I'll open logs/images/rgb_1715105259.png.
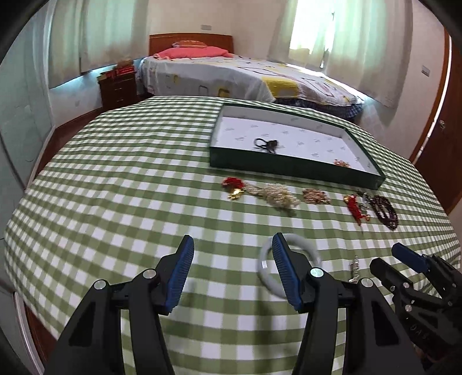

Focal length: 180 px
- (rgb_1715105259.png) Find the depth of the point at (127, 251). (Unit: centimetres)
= 16
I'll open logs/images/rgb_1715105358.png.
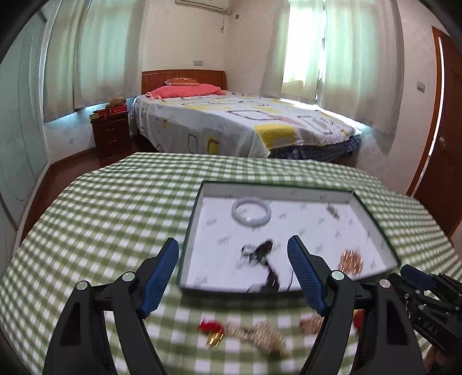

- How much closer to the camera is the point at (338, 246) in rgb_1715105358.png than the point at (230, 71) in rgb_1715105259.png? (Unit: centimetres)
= 45
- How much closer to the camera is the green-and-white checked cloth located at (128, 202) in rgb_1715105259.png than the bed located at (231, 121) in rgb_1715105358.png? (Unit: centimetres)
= 45
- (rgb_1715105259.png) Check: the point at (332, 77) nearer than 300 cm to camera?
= yes
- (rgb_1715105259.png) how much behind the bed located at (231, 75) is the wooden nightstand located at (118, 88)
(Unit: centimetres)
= 82
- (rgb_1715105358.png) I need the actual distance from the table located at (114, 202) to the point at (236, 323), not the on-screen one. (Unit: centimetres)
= 32
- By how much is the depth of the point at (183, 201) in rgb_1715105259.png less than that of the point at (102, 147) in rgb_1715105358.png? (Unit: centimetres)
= 143
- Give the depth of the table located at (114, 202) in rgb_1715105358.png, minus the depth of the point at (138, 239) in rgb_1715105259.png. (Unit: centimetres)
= 14
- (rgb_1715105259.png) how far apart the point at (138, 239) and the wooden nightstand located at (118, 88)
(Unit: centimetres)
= 216
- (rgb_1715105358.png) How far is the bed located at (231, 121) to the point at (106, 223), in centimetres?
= 55
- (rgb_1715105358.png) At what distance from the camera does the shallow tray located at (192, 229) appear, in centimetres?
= 25
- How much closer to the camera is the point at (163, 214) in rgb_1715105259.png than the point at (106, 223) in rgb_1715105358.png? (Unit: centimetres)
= 7
